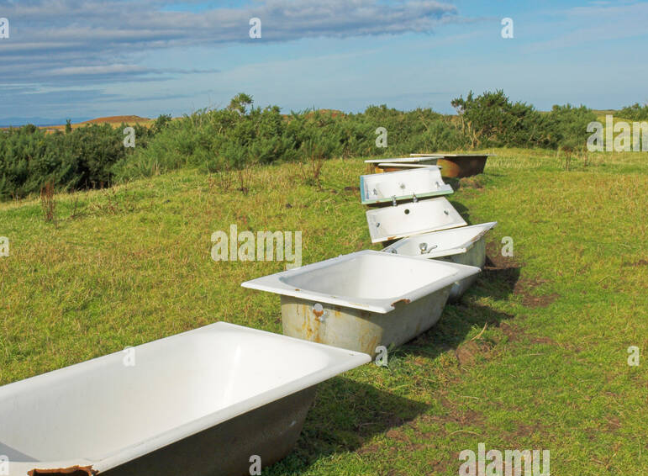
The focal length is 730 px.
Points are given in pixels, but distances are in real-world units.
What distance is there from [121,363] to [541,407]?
9.37ft

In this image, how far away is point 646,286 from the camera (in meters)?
7.65

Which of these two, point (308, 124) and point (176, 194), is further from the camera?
point (308, 124)

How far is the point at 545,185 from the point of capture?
41.0 ft

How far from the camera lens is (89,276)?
7.25m

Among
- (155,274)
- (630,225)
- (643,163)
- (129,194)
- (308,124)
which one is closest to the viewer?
(155,274)

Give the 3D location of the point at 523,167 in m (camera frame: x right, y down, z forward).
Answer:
(3.74, -1.31, 14.42)

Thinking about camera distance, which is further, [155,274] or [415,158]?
[415,158]

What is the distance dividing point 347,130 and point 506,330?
46.1 feet

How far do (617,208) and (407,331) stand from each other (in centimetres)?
598

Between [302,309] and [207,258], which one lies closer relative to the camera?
[302,309]

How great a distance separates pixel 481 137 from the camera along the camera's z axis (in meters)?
20.3

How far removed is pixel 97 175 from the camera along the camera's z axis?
2061 centimetres

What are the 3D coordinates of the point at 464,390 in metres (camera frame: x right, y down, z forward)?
(1.01, 1.10, 5.35)

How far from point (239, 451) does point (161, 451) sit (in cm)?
59

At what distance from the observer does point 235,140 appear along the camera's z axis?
16898 millimetres

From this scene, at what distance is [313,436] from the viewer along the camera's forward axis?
435cm

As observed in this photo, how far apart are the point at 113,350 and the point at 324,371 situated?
254cm

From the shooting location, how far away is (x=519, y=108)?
2039 centimetres

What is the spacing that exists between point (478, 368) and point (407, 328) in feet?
2.05

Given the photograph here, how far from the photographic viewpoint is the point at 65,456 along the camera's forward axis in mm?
3479

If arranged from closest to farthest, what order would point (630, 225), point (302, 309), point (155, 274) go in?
point (302, 309)
point (155, 274)
point (630, 225)

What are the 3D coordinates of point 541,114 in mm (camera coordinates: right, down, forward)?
(6053, -3421, 21507)
